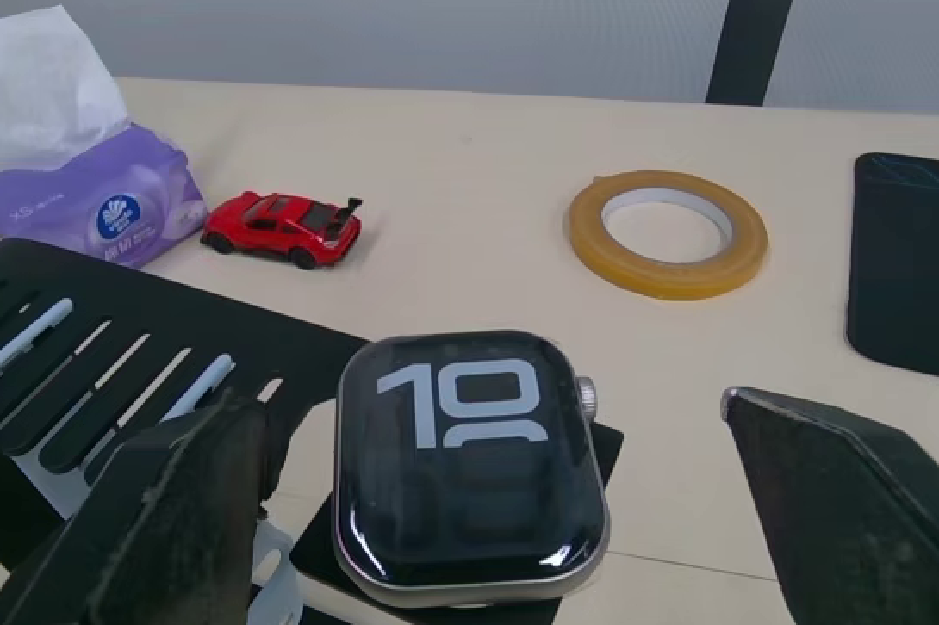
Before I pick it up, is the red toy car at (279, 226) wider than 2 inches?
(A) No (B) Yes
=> A
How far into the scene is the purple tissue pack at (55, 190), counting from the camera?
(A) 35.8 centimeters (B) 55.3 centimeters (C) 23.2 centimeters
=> A
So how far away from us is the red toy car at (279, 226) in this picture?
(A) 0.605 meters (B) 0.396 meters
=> B
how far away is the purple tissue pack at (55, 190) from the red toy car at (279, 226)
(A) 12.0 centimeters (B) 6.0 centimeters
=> A
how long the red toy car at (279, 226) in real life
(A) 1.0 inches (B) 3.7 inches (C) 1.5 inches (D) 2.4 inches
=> B
